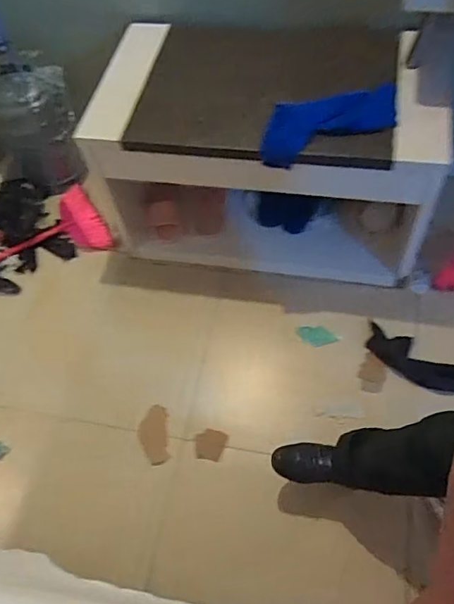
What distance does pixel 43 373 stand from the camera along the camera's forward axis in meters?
1.466

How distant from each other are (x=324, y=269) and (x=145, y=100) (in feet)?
2.409

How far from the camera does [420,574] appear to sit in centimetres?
109.8

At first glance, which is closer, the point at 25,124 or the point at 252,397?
the point at 252,397

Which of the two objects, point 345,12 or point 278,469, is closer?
point 278,469

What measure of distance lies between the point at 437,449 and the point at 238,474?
1.813 feet

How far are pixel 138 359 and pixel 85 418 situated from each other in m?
0.226

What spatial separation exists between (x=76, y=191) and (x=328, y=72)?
94.0 cm

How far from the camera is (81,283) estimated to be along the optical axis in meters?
1.628

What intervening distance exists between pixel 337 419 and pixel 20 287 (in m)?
1.088

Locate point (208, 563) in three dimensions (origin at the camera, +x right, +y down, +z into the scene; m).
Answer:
(-0.045, 0.638, 1.167)

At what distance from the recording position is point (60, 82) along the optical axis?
1.593 meters

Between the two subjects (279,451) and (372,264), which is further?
(372,264)

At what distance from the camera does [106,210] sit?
1.747m

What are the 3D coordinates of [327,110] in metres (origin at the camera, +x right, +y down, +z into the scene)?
(0.260, -0.490, 1.292)

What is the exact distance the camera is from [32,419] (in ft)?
4.667

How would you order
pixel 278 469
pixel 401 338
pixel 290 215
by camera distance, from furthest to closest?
pixel 290 215
pixel 401 338
pixel 278 469

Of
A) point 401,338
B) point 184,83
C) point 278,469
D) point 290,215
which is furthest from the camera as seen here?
point 290,215

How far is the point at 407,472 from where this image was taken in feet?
3.096

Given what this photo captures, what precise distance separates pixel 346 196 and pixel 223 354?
573mm

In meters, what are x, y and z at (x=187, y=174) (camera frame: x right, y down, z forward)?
(-0.100, -0.329, 1.298)

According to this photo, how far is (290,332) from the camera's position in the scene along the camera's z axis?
4.957 feet

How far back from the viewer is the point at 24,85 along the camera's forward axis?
1.547 metres
